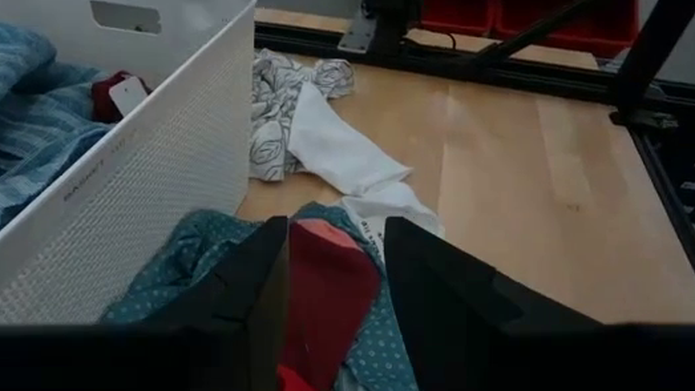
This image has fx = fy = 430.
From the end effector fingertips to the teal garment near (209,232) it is 9.5 in.
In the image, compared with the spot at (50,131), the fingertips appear lower.
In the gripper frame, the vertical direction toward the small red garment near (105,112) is down.
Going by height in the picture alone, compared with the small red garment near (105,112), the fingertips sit lower.
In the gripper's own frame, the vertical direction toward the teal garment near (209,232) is down.
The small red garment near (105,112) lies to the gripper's left.
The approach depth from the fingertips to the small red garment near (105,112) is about 9.3 in.
